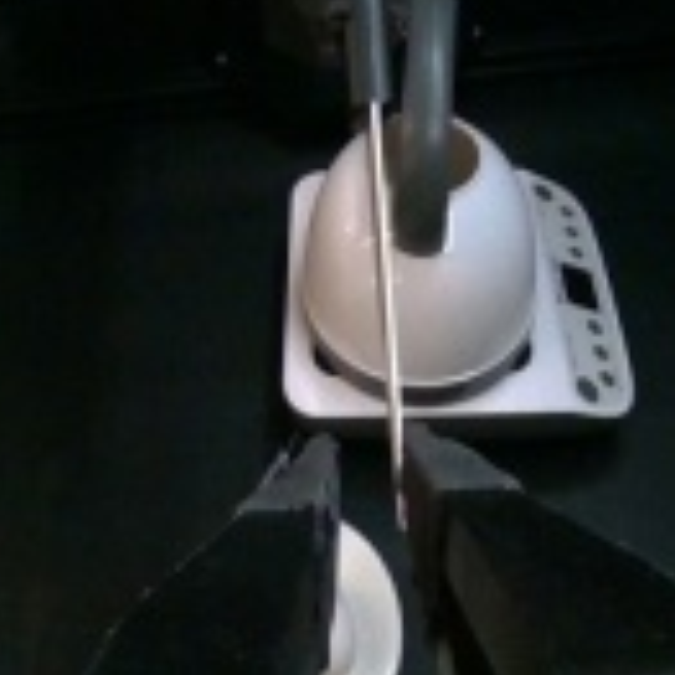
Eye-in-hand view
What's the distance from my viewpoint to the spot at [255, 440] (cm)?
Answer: Roughly 45 cm from the viewpoint.
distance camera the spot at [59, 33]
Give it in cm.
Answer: It's roughly 72 cm from the lens.
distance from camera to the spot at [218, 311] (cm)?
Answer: It's roughly 51 cm from the lens.
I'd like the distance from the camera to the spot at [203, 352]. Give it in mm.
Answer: Maybe 490 mm.
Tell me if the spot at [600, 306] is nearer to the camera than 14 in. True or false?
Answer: false
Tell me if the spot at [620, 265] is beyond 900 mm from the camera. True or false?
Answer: false
